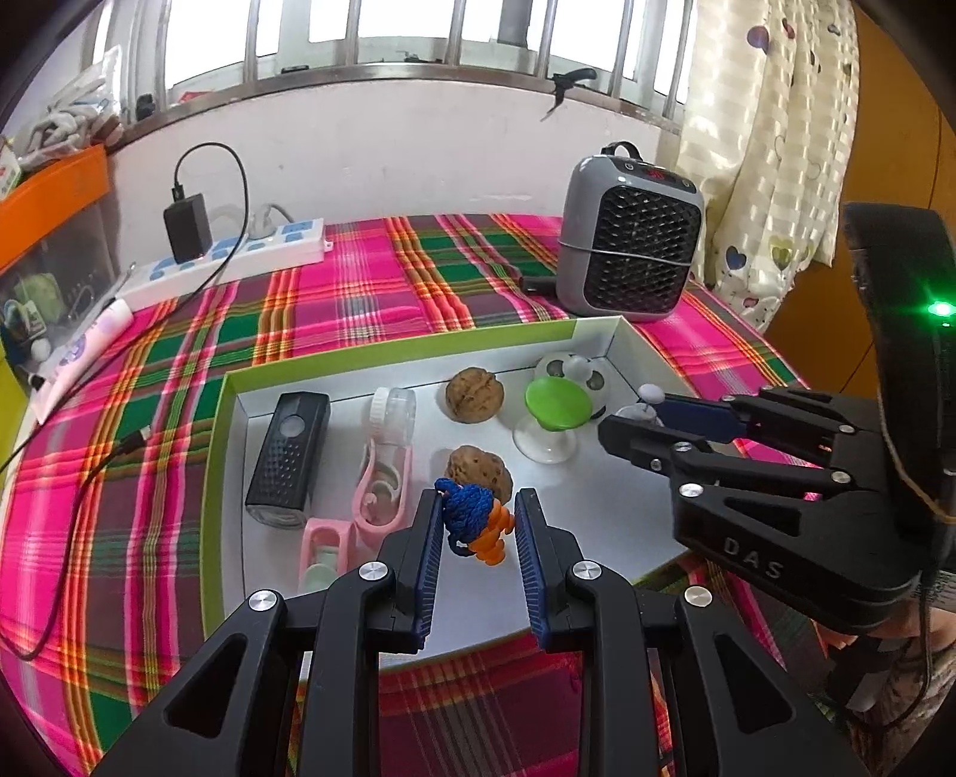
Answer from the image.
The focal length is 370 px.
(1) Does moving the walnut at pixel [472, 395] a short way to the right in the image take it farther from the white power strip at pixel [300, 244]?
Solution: yes
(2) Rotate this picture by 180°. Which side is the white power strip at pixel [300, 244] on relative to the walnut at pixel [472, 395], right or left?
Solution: right
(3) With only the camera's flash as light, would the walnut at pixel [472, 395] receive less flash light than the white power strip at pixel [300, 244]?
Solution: no
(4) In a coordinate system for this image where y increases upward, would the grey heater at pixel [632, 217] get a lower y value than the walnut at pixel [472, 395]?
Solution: no
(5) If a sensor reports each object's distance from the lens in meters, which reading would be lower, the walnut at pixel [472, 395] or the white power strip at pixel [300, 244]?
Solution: the walnut
